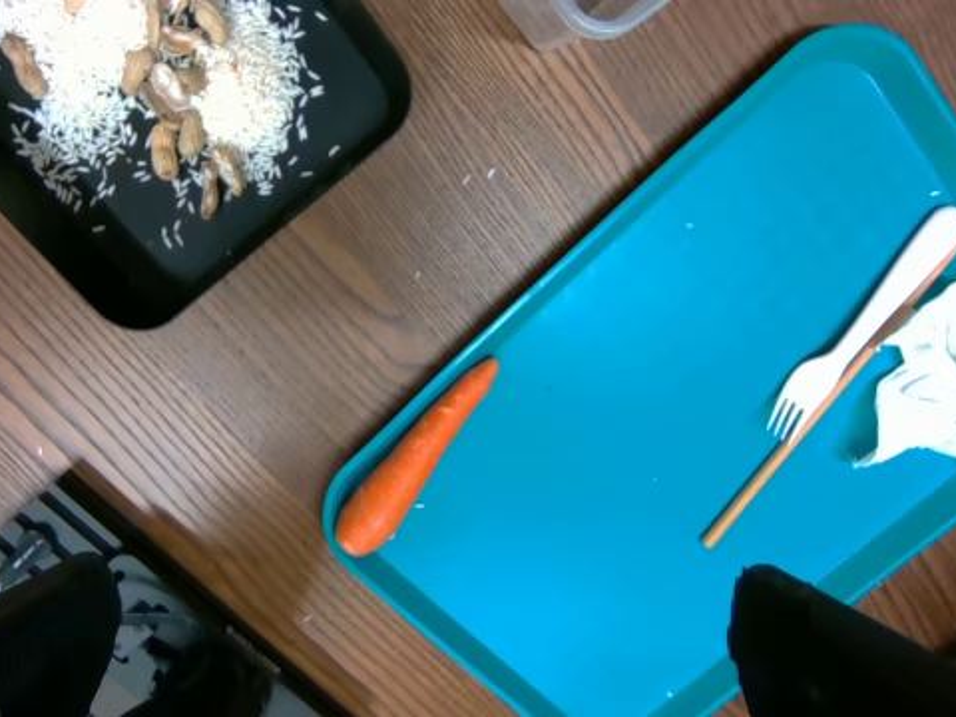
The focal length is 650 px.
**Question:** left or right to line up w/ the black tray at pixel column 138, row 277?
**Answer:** left

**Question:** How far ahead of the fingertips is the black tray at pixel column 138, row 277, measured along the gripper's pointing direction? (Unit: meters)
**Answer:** 0.255 m

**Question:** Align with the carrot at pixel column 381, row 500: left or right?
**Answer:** left

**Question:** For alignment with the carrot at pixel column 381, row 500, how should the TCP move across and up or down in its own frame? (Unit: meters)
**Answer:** left by 0.025 m / down by 0.155 m

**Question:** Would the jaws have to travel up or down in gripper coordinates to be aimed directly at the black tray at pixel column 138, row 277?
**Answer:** down

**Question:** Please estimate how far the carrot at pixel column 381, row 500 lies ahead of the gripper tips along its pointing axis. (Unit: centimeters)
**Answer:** 21.7 cm

